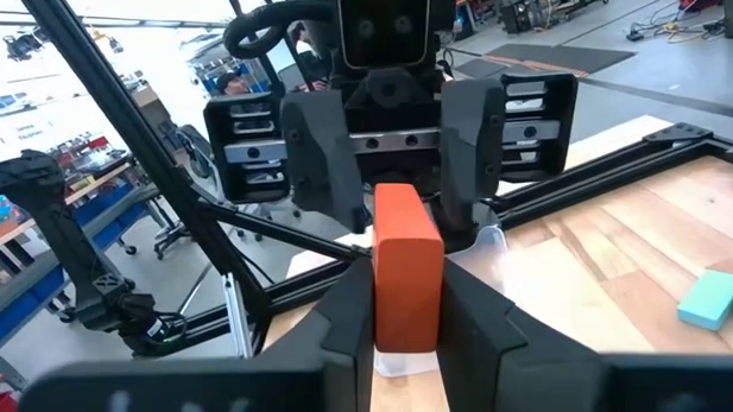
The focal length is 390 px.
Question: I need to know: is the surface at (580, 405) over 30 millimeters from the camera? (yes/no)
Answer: yes

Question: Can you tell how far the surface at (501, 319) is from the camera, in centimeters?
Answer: 6.7 centimeters

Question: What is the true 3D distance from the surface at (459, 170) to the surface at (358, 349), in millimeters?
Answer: 107 millimeters

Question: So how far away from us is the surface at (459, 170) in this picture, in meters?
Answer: 0.153 meters

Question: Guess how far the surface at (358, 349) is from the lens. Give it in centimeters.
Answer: 6.1 centimeters

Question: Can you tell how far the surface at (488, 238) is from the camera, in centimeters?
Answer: 46.5 centimeters

